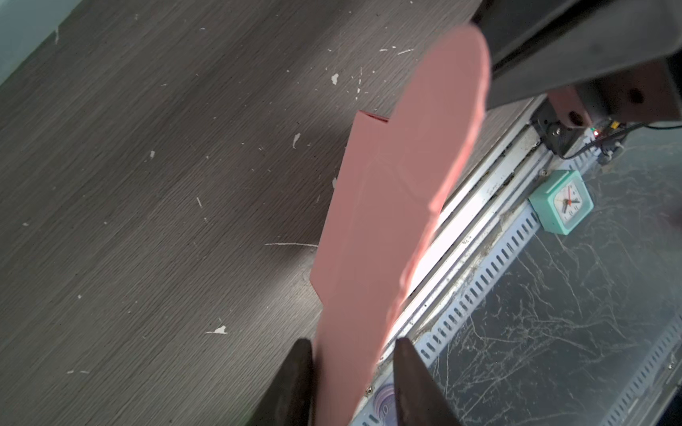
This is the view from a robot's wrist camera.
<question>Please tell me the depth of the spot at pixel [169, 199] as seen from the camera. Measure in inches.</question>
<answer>I'd estimate 10.5 in.</answer>
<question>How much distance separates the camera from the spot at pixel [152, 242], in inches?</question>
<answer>About 10.6 in from the camera.</answer>
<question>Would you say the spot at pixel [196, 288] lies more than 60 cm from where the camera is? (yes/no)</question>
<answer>no</answer>
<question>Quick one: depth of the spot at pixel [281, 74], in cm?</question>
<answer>Roughly 27.4 cm.</answer>
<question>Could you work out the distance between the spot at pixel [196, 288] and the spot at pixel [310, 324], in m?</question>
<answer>Estimated: 0.127 m.</answer>
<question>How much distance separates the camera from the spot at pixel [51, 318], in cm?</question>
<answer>About 26.0 cm from the camera.</answer>
